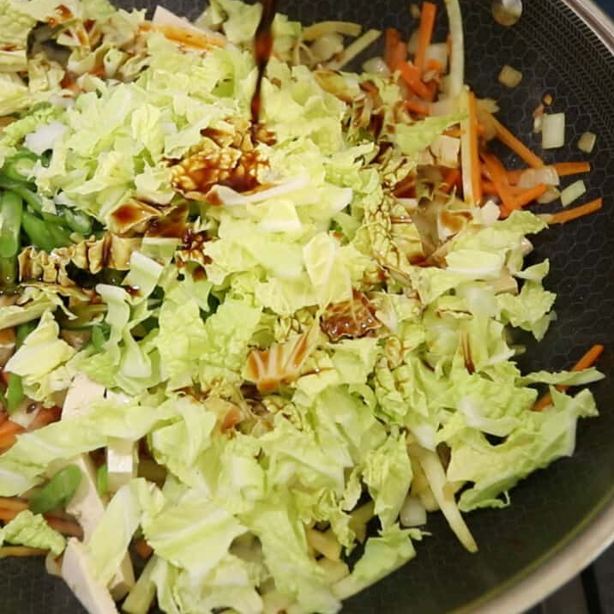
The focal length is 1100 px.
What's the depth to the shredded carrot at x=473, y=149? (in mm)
That's 378 mm.

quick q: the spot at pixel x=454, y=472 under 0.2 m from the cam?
no

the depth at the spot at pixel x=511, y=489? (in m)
0.323 m or so.

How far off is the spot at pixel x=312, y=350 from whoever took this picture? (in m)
The camera is 0.334 m from the spot at pixel x=312, y=350.

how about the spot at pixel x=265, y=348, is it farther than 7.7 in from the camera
yes

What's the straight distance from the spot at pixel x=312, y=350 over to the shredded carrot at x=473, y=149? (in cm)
Around 9.9 cm, point to point.

